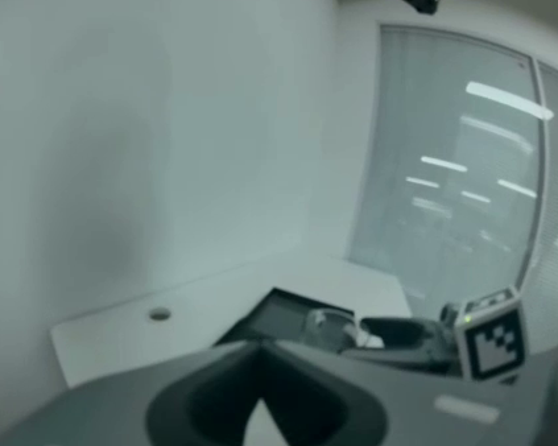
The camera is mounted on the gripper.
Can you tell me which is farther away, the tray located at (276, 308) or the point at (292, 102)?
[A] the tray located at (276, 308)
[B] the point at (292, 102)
[B] the point at (292, 102)
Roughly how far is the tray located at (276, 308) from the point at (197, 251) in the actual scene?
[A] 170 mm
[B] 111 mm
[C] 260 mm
[C] 260 mm
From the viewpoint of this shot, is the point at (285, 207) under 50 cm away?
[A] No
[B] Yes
[A] No
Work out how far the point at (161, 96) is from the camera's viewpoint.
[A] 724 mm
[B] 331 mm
[B] 331 mm
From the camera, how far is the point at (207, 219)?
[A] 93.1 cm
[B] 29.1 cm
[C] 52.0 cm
[C] 52.0 cm
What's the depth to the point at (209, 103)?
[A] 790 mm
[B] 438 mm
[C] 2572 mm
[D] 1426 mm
[B] 438 mm
